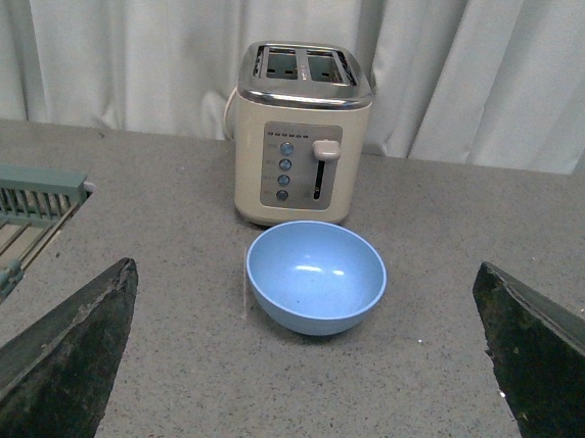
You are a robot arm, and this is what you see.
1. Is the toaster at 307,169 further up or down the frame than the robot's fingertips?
Up.
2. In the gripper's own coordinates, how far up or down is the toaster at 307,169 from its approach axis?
Down by 13.6 centimeters.
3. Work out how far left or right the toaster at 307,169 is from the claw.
Right by 3.9 centimeters.
